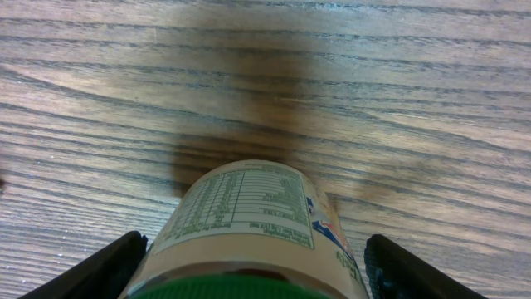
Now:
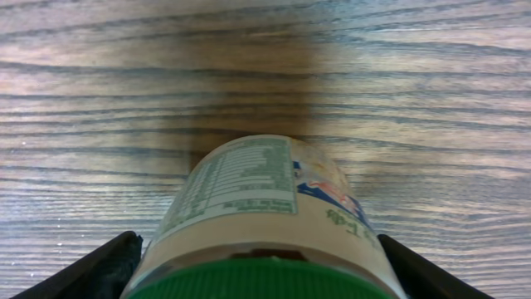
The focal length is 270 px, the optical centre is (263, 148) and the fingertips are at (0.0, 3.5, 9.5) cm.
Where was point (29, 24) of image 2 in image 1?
[87, 57]
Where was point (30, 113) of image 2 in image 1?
[65, 131]
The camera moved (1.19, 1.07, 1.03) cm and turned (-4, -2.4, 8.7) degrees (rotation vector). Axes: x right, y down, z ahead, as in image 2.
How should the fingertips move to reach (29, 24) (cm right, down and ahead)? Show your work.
In image 1: (87, 57)
Lens distortion: small
Without the rotation = (87, 57) rotated by (4, 2.4, -8.7) degrees = (86, 65)
Disparity in x = 86 - 29 = 57 px
Pixels from centre = 86 - 263 = -177 px
Depth = (focal length * move right - pixels from centre * move ahead) / disparity = (270 * 1.19 - (-177) * 1.03) / 57 = (321.3 - (-182.31)) / 57 = 503.61 / 57 = 8.8 cm
Right of the camera = (x - centre x) * depth / focal length = (29 - 263) * 8.8 / 270 = -7.6 cm
Down from the camera = (y - centre y) * depth / focal length = (24 - 148) * 8.8 / 270 = -4.0 cm
Offset = (right, down, depth) - fingertips = (-7.6, -4.0, 8.8) - (0.0, 3.5, 9.5) = (-7.6, -7.5, -0.7) cm
Between the fingers? no
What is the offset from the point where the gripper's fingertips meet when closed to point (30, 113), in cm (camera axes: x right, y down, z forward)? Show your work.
In image 1: (65, 131)
Lens distortion: small
Without the rotation = (65, 131) rotated by (4, 2.4, -8.7) degrees = (80, 141)
Disparity in x = 80 - 30 = 50 px
Pixels from centre = 80 - 263 = -183 px
Depth = (focal length * move right - pixels from centre * move ahead) / disparity = (270 * 1.19 - (-183) * 1.03) / 50 = (321.3 - (-188.49)) / 50 = 509.79 / 50 = 10.2 cm
Right of the camera = (x - centre x) * depth / focal length = (30 - 263) * 10.2 / 270 = -8.8 cm
Down from the camera = (y - centre y) * depth / focal length = (113 - 148) * 10.2 / 270 = -1.3 cm
Offset = (right, down, depth) - fingertips = (-8.8, -1.3, 10.2) - (0.0, 3.5, 9.5) = (-8.8, -4.8, 0.7) cm
Between the fingers? no
